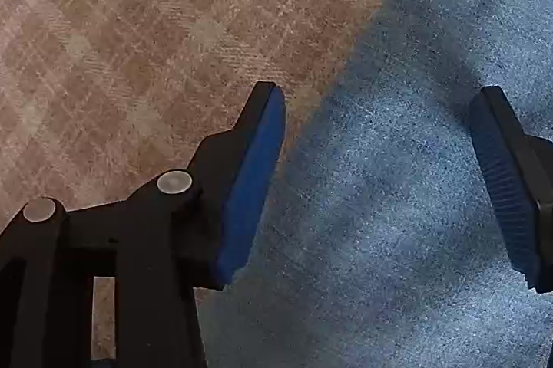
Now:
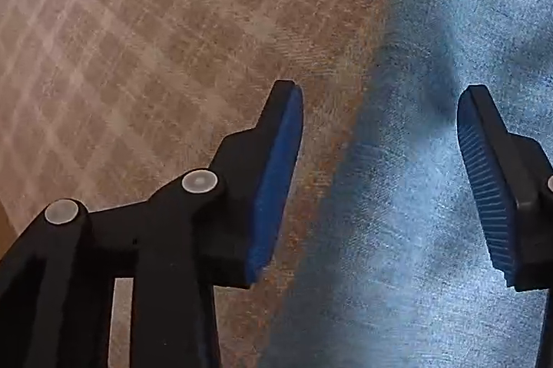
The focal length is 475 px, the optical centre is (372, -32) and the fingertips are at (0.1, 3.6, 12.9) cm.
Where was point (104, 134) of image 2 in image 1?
[16, 128]
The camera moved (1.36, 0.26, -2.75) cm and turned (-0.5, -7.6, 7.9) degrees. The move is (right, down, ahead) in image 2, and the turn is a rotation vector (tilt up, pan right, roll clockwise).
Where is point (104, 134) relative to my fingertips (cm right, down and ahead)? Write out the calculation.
In image 1: (16, 128)
Lens distortion: too large to triangulate
Depth by eye ≈ 19.5 cm
Right of the camera ≈ -13.1 cm
Down from the camera ≈ 8.1 cm
Offset = (right, down, depth) - fingertips = (-13.1, 8.1, 19.5) - (0.1, 3.6, 12.9) = (-13.2, 4.5, 6.6) cm
If I closed now, would that point be between the fingertips? no
